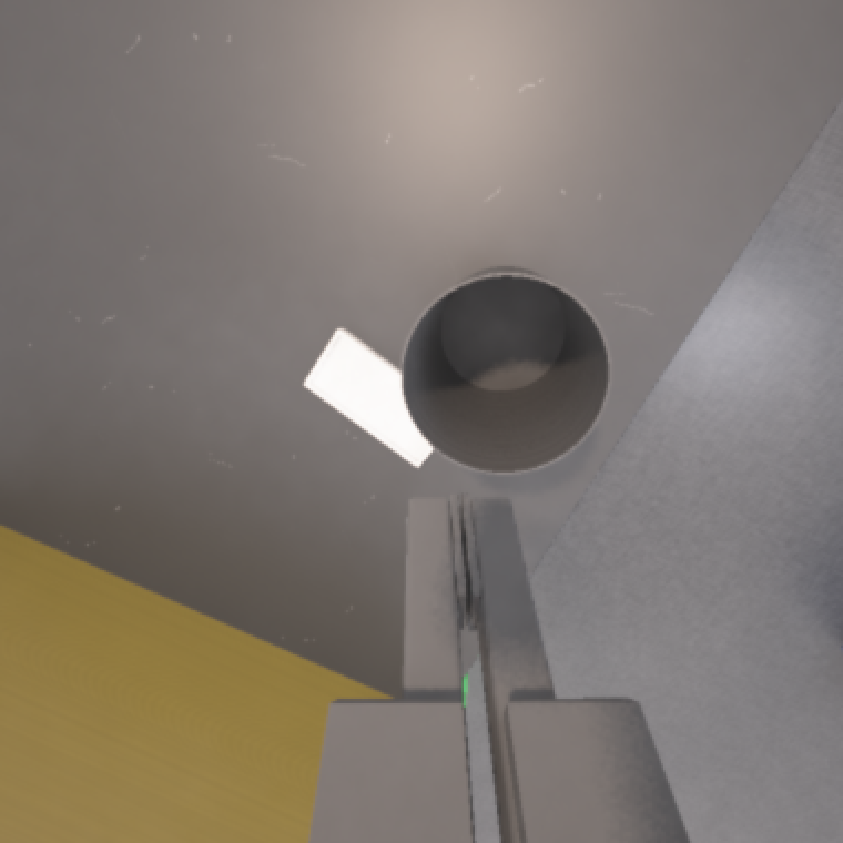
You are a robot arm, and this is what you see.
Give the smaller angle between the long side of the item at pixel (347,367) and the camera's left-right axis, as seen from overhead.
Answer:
36°
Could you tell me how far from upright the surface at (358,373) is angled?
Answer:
90°
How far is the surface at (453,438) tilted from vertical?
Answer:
0°
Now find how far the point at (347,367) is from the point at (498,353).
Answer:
16 centimetres
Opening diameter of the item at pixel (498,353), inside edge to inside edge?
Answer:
13 centimetres
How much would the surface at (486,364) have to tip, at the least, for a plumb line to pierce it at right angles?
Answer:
0°
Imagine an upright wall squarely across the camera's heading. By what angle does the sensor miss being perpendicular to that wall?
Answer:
23°
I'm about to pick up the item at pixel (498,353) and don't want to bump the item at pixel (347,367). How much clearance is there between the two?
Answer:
3 centimetres
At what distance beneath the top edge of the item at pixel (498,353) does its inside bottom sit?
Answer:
18 centimetres
